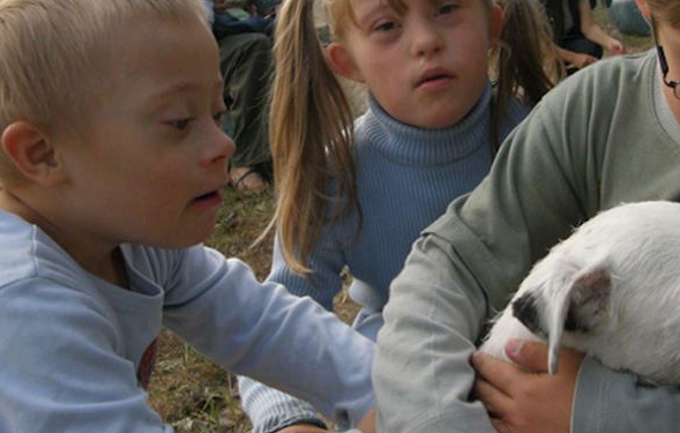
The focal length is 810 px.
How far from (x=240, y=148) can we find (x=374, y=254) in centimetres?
370

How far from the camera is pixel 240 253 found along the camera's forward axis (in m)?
5.00

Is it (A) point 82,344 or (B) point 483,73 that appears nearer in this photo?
(A) point 82,344

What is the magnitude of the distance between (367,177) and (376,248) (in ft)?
0.80

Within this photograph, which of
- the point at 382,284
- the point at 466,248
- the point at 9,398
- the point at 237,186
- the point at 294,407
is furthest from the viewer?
the point at 237,186

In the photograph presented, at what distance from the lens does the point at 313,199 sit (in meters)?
2.70

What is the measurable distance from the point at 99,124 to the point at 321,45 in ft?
4.53

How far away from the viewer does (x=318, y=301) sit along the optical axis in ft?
9.31

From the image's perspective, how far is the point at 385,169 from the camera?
274 cm

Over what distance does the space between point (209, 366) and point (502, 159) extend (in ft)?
6.69

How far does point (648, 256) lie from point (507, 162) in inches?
21.3

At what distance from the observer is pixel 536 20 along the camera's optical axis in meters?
2.94

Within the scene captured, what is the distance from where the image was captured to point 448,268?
1939 millimetres

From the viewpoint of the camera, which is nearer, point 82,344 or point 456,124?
point 82,344

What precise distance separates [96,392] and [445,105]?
4.73 feet

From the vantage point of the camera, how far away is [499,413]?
1662 mm

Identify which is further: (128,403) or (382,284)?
(382,284)

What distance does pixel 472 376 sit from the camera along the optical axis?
171cm

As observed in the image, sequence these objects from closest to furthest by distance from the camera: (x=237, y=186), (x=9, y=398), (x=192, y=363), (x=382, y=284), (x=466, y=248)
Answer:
(x=9, y=398) < (x=466, y=248) < (x=382, y=284) < (x=192, y=363) < (x=237, y=186)

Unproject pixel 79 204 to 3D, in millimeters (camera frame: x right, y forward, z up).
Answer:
(-543, 1760, 27)

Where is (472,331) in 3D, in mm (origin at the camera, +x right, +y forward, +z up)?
(318, 1946, -274)

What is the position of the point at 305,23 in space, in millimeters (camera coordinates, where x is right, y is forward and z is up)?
(-122, 2878, 687)

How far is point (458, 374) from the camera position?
5.56 ft
